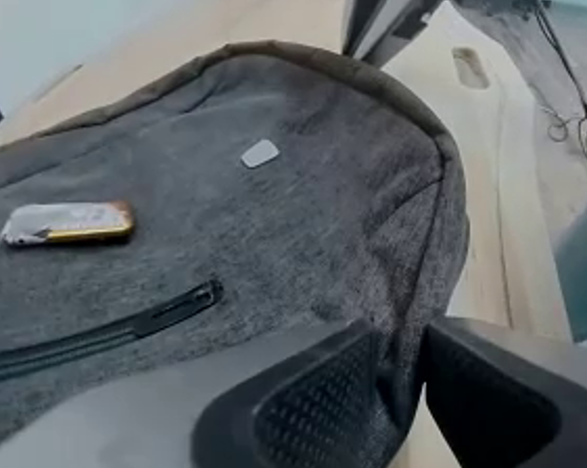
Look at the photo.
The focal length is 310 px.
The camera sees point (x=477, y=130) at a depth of 212mm.
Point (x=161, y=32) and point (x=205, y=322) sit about 627mm from each other.
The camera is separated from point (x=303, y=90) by 221mm.
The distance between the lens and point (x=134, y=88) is 392mm.
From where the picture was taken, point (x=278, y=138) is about 202mm away.
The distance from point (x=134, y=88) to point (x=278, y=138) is 305mm.
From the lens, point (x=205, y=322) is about 155mm away.
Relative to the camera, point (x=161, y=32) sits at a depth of 554mm.
